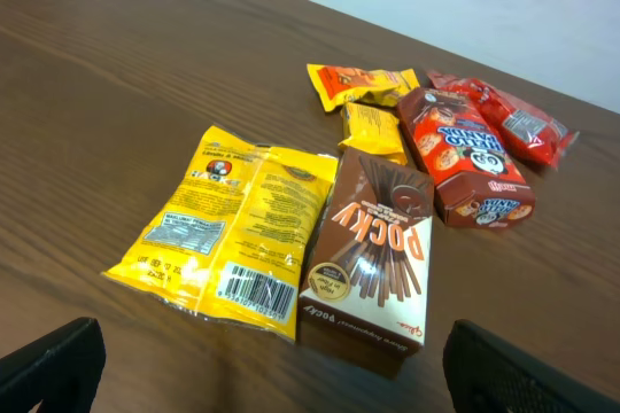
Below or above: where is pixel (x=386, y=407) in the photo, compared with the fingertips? below
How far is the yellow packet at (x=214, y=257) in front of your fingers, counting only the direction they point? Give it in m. around 0.110m
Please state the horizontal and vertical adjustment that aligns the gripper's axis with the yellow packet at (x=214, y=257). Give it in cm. left: 3.2cm / down: 4.9cm
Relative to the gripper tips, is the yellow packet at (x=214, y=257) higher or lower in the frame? higher
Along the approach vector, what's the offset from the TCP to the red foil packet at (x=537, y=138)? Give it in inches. around 10.9in
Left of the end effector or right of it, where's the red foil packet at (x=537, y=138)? right
